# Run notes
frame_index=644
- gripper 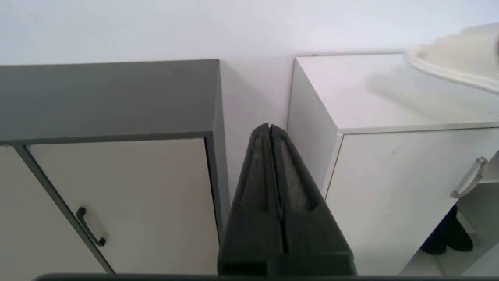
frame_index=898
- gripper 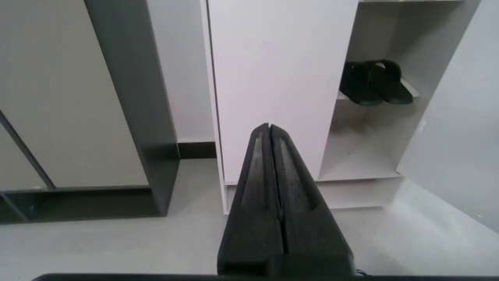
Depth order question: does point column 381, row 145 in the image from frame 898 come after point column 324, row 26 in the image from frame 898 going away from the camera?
Yes
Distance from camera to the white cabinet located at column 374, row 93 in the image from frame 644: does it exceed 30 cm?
Yes
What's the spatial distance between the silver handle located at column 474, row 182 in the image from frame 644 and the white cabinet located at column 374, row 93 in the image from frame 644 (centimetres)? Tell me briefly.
Somewhere around 22 cm.
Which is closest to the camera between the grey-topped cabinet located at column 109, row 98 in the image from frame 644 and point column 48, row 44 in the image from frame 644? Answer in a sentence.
The closer one is the grey-topped cabinet located at column 109, row 98 in the image from frame 644.
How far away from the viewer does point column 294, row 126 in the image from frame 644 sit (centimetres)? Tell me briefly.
Around 60 cm.
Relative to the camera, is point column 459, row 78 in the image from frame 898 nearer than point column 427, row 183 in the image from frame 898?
Yes
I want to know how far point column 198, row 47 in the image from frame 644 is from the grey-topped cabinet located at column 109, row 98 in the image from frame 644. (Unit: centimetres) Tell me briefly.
Around 22 cm.
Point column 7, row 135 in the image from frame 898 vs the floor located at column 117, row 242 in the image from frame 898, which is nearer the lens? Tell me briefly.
point column 7, row 135 in the image from frame 898
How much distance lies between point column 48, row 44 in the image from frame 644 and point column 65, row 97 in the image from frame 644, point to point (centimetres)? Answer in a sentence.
They're about 19 cm apart.
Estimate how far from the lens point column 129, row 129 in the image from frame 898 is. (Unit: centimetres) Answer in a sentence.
The depth is 55 cm.
